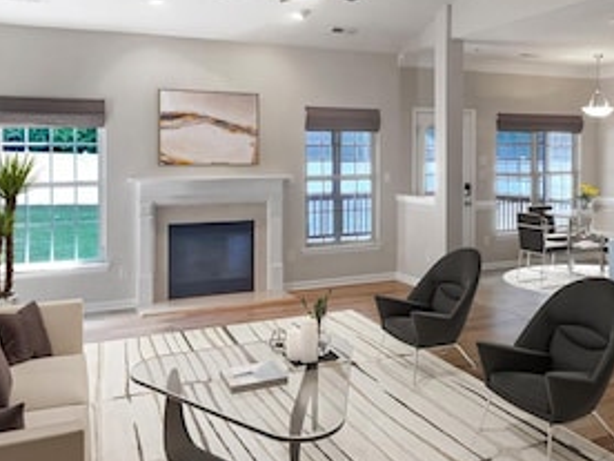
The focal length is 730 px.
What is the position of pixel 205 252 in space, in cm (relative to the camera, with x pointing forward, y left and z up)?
(819, 106, -27)

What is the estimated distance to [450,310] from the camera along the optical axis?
16.3ft

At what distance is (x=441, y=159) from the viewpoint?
7269 millimetres

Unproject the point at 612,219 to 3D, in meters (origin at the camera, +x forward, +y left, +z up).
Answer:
(9.93, -4.32, 0.16)

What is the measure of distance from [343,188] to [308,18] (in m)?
2.08

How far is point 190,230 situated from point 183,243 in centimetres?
16

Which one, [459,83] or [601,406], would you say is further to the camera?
[459,83]

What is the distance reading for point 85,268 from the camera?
25.7ft

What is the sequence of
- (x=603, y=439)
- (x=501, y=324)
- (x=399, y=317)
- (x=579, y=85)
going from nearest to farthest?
(x=603, y=439) < (x=399, y=317) < (x=501, y=324) < (x=579, y=85)

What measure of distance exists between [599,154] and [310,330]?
8311 millimetres

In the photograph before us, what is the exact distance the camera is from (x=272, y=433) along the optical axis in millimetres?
2735

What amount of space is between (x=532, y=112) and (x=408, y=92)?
6.58 feet

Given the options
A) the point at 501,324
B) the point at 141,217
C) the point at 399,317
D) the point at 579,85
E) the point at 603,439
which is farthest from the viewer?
the point at 579,85

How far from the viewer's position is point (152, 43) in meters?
8.04

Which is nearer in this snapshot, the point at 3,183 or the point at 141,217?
the point at 3,183

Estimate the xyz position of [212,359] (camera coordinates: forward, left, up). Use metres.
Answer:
(3.82, 0.47, -0.68)

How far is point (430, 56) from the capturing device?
899cm

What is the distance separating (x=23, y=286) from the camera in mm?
7524

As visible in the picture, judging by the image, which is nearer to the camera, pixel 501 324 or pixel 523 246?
pixel 501 324

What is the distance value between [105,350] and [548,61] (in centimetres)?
682

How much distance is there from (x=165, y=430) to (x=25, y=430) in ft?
4.49

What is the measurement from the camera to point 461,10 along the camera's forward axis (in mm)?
7168

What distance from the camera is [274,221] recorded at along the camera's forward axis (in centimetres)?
836
